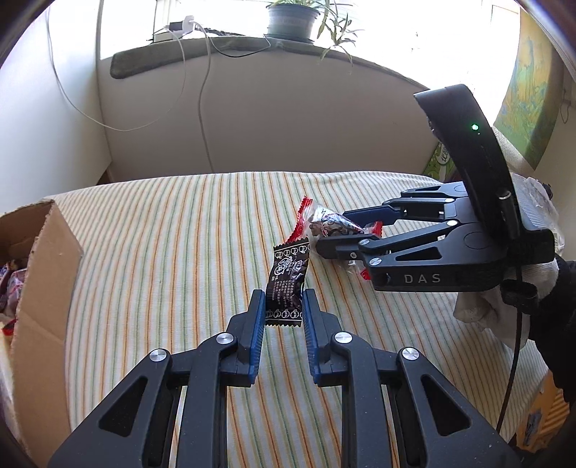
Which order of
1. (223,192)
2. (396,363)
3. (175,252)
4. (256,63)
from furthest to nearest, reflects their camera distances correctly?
(256,63) → (223,192) → (175,252) → (396,363)

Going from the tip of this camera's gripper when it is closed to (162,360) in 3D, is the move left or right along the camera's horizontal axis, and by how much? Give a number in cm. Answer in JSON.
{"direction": "left", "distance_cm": 4.1}

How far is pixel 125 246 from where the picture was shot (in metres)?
0.164

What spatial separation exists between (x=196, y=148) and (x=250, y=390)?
0.576 metres

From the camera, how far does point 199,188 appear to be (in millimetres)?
228

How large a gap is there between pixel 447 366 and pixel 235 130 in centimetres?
61.6

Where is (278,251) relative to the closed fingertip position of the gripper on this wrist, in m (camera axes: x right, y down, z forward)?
(-0.002, -0.027, 0.003)

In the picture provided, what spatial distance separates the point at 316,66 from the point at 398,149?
1.448 ft

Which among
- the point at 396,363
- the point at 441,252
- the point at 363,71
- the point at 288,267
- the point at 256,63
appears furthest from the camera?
the point at 363,71

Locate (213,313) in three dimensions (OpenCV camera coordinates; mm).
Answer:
(-49, 52, 143)

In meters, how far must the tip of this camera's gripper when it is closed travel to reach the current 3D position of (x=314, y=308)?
0.037

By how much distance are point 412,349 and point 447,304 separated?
0.515 feet

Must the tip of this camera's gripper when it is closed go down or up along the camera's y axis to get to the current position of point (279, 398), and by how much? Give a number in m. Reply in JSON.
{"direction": "down", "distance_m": 0.063}

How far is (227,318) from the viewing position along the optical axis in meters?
0.142

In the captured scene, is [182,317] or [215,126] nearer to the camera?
[182,317]

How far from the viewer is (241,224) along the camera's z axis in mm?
202

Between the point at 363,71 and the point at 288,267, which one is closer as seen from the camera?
the point at 288,267

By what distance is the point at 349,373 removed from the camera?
0.058 m

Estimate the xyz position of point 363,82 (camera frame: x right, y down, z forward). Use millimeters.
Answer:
(229, -444, 485)

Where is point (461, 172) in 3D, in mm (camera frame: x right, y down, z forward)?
(85, -32, 76)

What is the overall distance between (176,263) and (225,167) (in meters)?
0.487

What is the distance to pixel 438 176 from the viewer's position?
29.25 inches

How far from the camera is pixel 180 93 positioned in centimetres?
41.0

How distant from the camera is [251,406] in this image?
10.4cm

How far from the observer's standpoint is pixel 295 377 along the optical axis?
4.79 inches

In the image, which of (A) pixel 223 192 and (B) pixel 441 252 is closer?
(B) pixel 441 252

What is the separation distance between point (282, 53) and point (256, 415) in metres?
0.624
